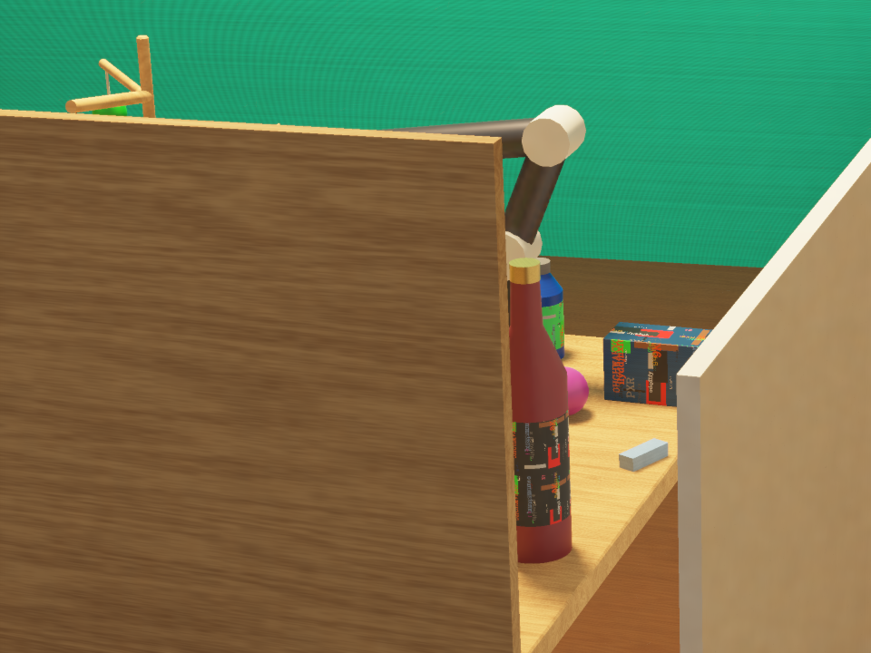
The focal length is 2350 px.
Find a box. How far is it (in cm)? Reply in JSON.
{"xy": [647, 361], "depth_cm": 269.9}
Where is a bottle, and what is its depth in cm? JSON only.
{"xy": [538, 424], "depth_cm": 227.5}
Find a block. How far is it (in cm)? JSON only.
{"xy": [643, 454], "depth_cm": 253.7}
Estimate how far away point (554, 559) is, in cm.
232.7
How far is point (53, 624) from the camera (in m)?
2.252
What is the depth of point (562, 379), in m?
2.278
